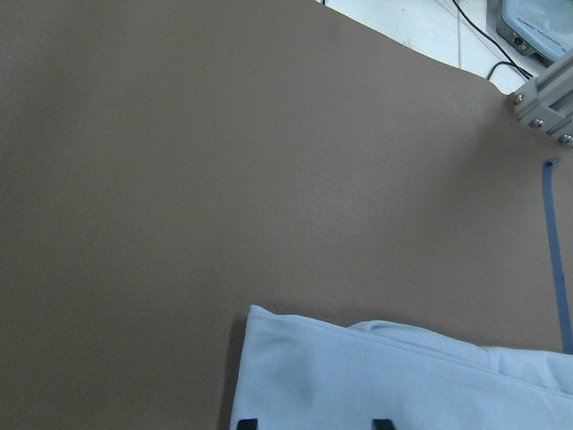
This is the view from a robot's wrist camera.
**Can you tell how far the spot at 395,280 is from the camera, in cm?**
24.1 cm

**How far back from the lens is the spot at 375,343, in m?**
0.219 m

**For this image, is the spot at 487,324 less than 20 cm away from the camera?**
nope

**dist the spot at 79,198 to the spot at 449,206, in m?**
0.226 m

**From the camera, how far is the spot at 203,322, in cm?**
19.3 cm

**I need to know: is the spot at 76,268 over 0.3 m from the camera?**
nope

